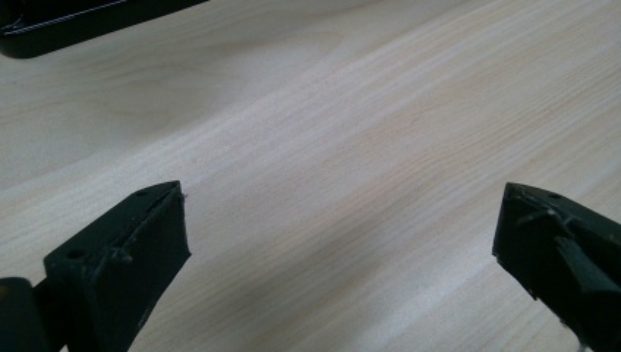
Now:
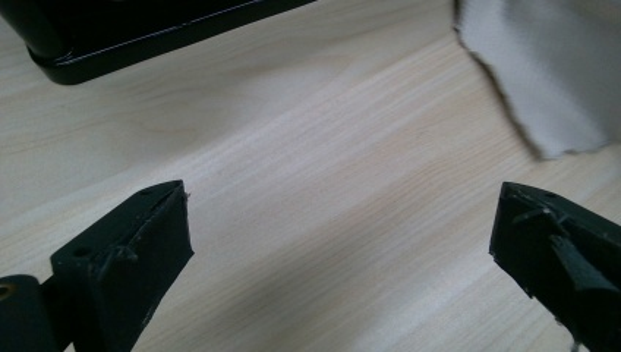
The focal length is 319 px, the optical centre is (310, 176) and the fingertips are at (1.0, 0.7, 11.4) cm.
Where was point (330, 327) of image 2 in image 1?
[314, 329]
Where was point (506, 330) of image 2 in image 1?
[500, 331]
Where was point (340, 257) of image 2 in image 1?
[326, 253]
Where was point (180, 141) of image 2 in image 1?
[151, 125]
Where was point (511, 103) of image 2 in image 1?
[513, 88]
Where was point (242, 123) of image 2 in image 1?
[220, 106]
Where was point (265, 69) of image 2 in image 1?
[247, 46]
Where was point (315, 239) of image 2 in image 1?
[299, 234]
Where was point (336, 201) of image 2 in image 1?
[322, 193]
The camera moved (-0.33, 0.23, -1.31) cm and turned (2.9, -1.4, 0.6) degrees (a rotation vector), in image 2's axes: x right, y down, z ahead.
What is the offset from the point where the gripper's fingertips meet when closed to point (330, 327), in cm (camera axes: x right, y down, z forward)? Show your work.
Same point in image 1: (314, 329)
Lens distortion: small
Without the rotation = (314, 329) rotated by (-2.9, 1.4, -0.6) degrees = (324, 349)
Shift in y = 349 - 327 = 22 px
Pixels from centre = 349 - 176 = 173 px
Depth = (focal length × move down - pixels from centre × move ahead) / shift = (319 × 0.23 - 173 × (-1.31)) / 22 = (73.37 - (-226.63)) / 22 = 300 / 22 = 13.6 cm
Right of the camera = (x - centre x) × depth / focal length = (330 - 310) × 13.6 / 319 = 0.9 cm
Down from the camera = (y - centre y) × depth / focal length = (327 - 176) × 13.6 / 319 = 6.4 cm
From the fingertips = (right, down, depth) - fingertips = (0.9, 6.4, 13.6) - (1.0, 0.7, 11.4) = (-0.1, 5.7, 2.2) cm
Would closing now pinch that exact spot? no
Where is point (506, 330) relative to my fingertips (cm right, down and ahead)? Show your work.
Same point in image 1: (500, 331)
Lens distortion: small
Without the rotation = (500, 331) rotated by (-2.9, 1.4, -0.6) degrees = (518, 352)
Shift in y = 352 - 330 = 22 px
Pixels from centre = 352 - 176 = 176 px
Depth = (focal length × move down - pixels from centre × move ahead) / shift = (319 × 0.23 - 176 × (-1.31)) / 22 = (73.37 - (-230.56)) / 22 = 303.93 / 22 = 13.8 cm
Right of the camera = (x - centre x) × depth / focal length = (506 - 310) × 13.8 / 319 = 8.5 cm
Down from the camera = (y - centre y) × depth / focal length = (330 - 176) × 13.8 / 319 = 6.7 cm
From the fingertips = (right, down, depth) - fingertips = (8.5, 6.7, 13.8) - (1.0, 0.7, 11.4) = (7.5, 6.0, 2.4) cm
Would closing now pinch that exact spot? no
